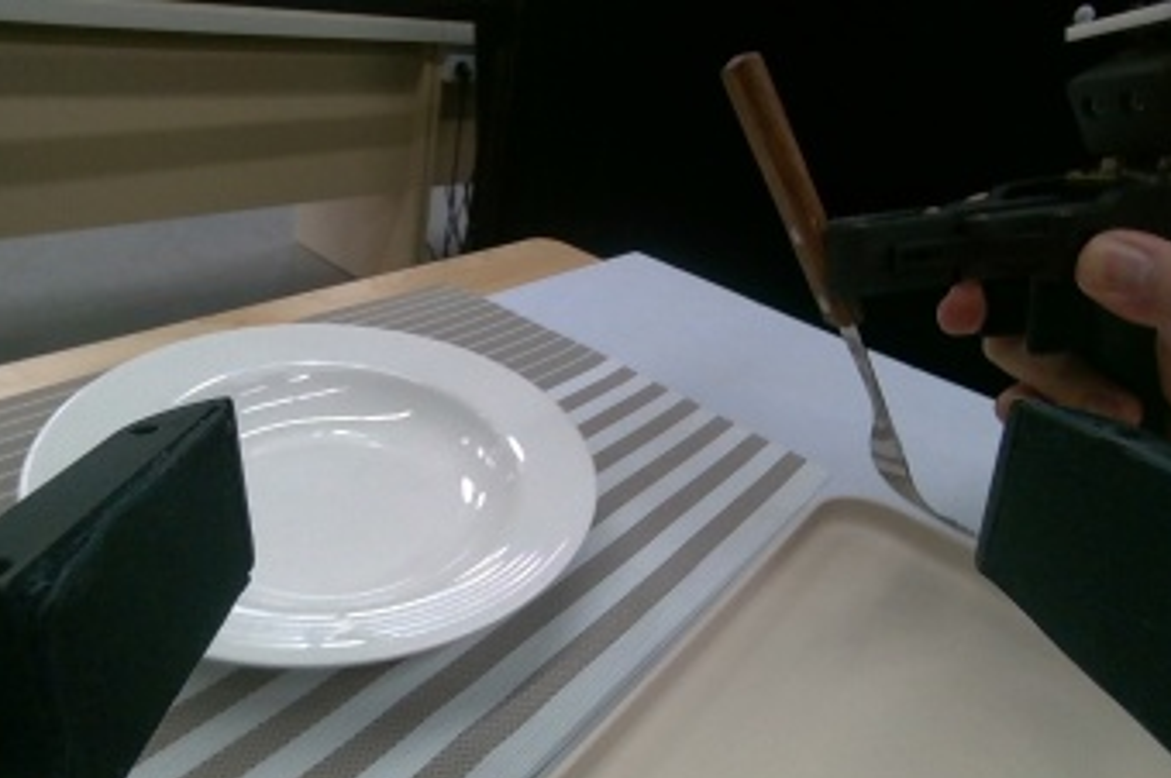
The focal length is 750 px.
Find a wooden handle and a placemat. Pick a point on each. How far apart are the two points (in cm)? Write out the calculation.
Wooden handle: pixel (745, 77), depth ≈ 24.1 cm
Placemat: pixel (408, 741), depth ≈ 23.5 cm
Gap in the image plane ≈ 23.8 cm
Depth gap = 24.1 − 23.5 = 0.6 cm
Straight-line distance = √(gap in the image plane² + depth gap²) = √(23.8² + 0.6²) = 23.8 cm
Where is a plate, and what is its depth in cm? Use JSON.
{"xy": [418, 469], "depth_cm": 34.6}
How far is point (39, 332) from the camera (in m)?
1.777
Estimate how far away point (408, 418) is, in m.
0.364
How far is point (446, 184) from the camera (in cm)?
202.6
